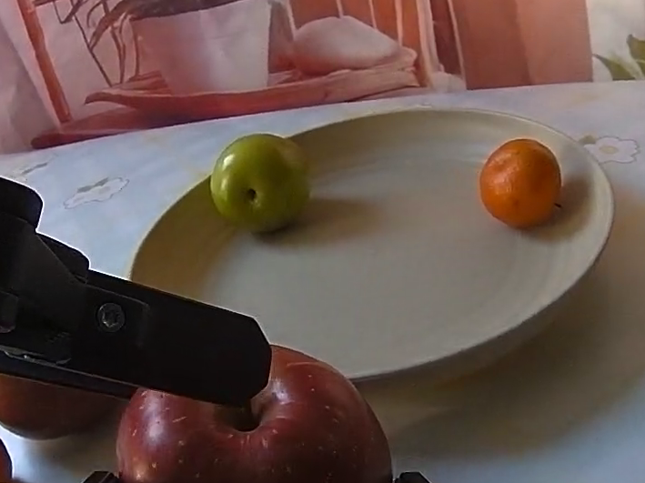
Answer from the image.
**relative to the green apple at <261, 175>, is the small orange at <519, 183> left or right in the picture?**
Right.

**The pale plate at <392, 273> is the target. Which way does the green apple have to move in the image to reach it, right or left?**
Right.

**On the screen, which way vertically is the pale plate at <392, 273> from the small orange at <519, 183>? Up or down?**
Down.

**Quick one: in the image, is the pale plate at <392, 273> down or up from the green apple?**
Down.

